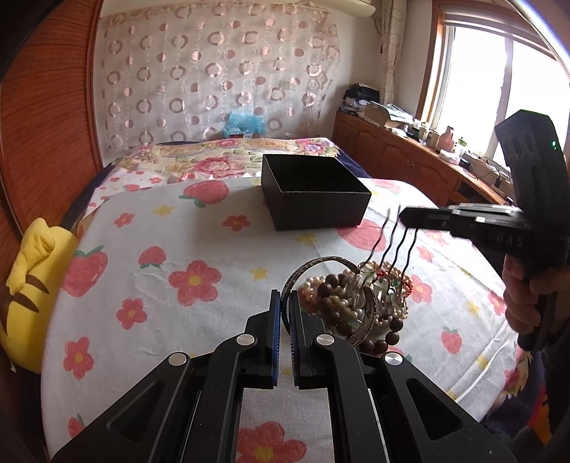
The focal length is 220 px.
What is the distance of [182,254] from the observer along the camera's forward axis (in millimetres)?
228

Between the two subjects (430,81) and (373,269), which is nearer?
(373,269)

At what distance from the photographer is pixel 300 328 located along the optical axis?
3.45 inches

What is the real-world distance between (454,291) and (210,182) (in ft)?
1.379

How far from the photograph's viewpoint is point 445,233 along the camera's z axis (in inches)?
13.31

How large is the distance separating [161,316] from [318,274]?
6.54 inches

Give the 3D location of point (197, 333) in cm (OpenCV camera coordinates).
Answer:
(-7.4, 7.8, 16.5)

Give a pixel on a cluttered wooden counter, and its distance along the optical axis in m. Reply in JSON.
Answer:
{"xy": [428, 142], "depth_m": 1.398}

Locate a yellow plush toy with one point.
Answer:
[32,292]

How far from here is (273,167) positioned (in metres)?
0.341

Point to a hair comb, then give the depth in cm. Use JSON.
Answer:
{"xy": [392, 235], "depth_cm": 29.7}

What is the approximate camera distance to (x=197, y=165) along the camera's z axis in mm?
1037

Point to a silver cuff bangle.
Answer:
[322,264]

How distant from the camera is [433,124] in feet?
4.868

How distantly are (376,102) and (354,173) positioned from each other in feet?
4.080

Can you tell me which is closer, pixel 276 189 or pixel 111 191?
pixel 276 189

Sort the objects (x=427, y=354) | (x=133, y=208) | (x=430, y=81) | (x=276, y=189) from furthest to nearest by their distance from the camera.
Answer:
(x=430, y=81)
(x=133, y=208)
(x=276, y=189)
(x=427, y=354)

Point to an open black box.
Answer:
[314, 189]

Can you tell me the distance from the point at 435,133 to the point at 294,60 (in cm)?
140.0

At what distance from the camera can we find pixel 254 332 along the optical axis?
3.46 inches

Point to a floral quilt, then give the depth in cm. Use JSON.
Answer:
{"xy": [228, 157], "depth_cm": 114.2}

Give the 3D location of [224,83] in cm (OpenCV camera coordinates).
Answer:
(-53.7, -141.4, 152.5)

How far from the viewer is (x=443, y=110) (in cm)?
135.2
